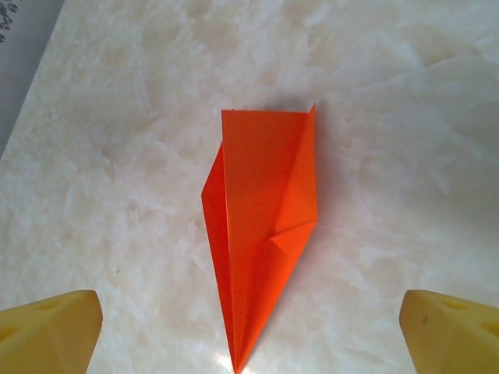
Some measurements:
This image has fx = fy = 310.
Prompt: What advance is still needed to bring the fingertips level with the orange paper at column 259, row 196?
Response: about 130 millimeters

Prompt: Is the closest approach of the TCP's axis to the orange paper within 18 millimeters? Return a boolean.
Response: false

